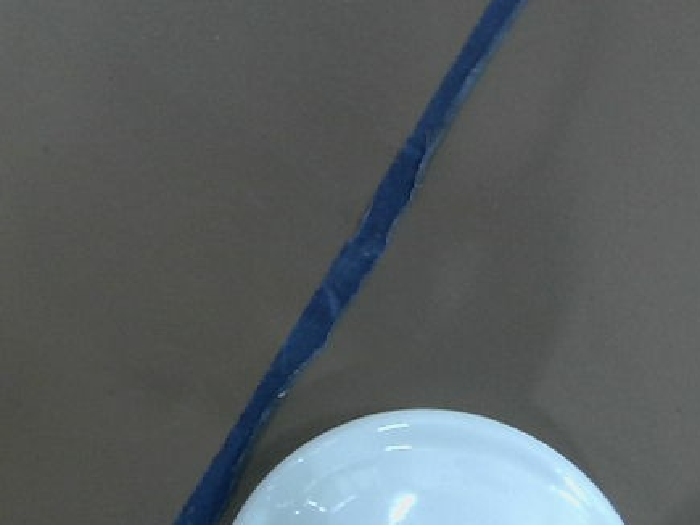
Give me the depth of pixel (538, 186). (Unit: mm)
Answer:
Somewhere near 189 mm.
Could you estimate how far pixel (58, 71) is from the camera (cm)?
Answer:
20.3 cm.
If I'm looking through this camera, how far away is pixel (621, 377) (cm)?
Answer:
About 18.7 cm from the camera.
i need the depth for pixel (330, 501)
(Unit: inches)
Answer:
I'd estimate 7.2 in.
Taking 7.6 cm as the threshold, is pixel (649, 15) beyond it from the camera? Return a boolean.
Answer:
true
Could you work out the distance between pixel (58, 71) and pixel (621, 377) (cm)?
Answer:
It comes to 16.8 cm.
